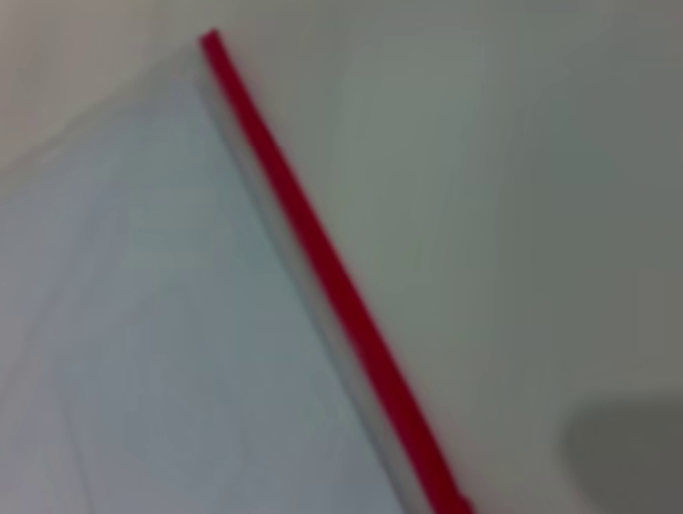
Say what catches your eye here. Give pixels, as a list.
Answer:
- zipper (333, 294)
- bag (96, 373)

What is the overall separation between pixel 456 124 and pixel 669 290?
0.098 meters

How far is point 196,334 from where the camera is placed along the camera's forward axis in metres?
0.318

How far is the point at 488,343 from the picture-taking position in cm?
27.2

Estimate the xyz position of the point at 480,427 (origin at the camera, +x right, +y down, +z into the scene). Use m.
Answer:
(0.045, 0.055, 0.264)

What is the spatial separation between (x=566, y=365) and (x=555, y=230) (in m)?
0.047

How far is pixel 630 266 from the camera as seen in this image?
0.265 meters

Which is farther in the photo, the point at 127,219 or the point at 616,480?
the point at 127,219

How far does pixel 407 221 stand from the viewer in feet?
0.984

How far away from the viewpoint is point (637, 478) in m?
0.243

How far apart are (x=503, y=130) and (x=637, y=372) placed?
99 mm

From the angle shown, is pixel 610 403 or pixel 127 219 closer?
pixel 610 403

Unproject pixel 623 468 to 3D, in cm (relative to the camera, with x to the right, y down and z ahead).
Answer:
(8.4, 6.3, 24.6)

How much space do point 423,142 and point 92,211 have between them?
0.156m

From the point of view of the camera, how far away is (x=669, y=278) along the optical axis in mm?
260

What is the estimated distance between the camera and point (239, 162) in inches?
13.54

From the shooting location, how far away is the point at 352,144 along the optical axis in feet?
1.059
